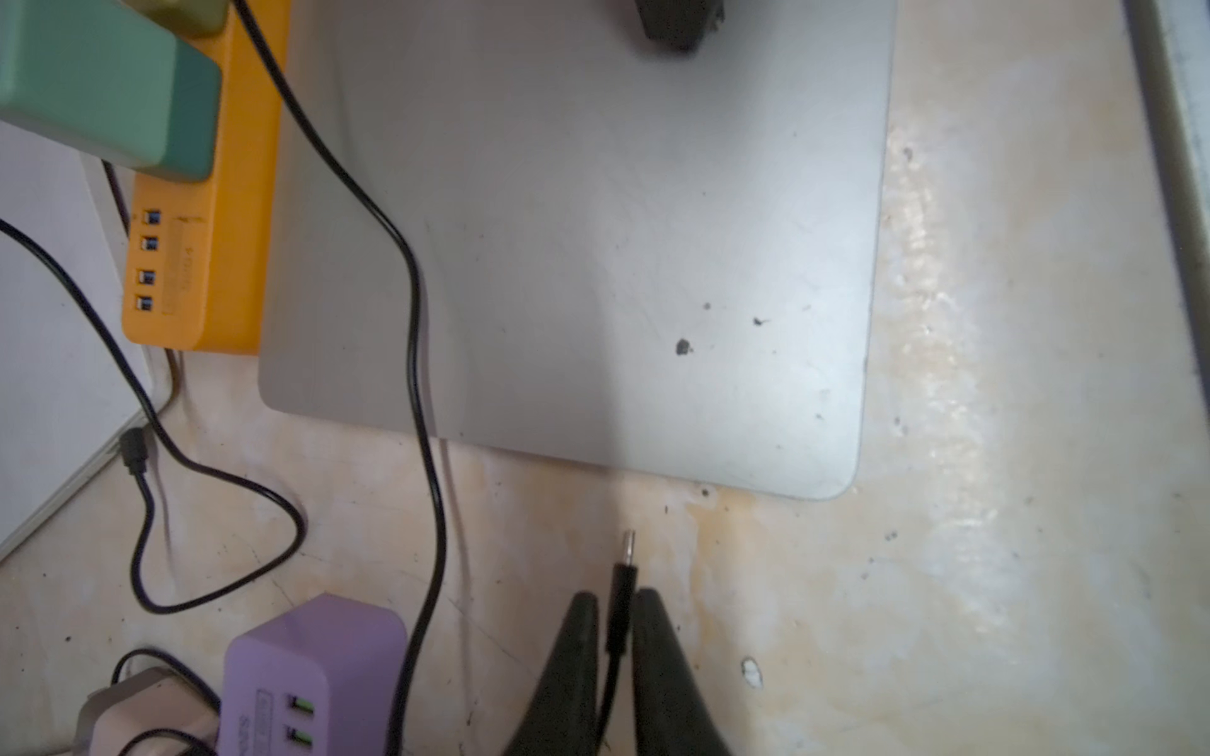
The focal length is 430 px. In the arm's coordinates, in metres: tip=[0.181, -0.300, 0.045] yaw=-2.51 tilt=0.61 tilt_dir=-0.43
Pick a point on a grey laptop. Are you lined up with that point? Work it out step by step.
Grey laptop: pixel (590, 229)
Spot straight below the gripper: (648, 554)
Error right in the picture ≈ -0.013 m
Error up in the picture ≈ 0.091 m
Picture right, in the arm's axes = (cos(yaw), sin(yaw)) = (cos(-2.51), sin(-2.51)) = (-0.807, -0.590)
Picture up, in the arm's axes = (-sin(yaw), cos(yaw)) = (0.590, -0.807)
Move = error right × picture right + error up × picture up = -0.013 × (-0.807, -0.590) + 0.091 × (0.590, -0.807) = (0.064, -0.066) m
Target = tip + move = (0.181, -0.300) + (0.064, -0.066) = (0.245, -0.366) m
Length of the move = √(0.064² + (-0.066)²) = 0.092 m
Lined up (within 0.02 m)? 0.092 ≥ 0.02, so no
